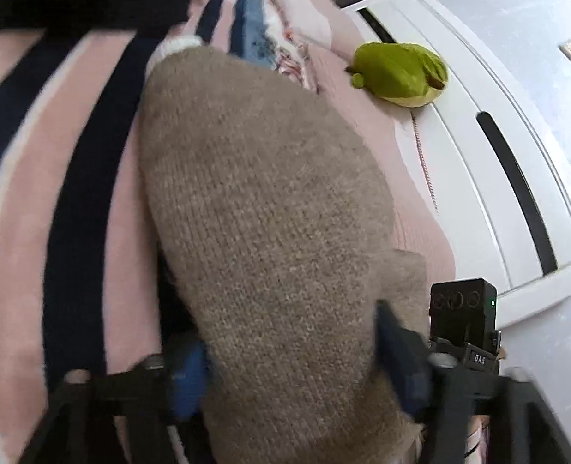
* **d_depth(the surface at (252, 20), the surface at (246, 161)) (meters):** 0.357
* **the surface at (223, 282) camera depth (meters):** 0.104
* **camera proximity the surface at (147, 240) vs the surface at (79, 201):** surface at (79, 201)
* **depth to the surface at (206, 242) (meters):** 0.109
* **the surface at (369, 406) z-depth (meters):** 0.093
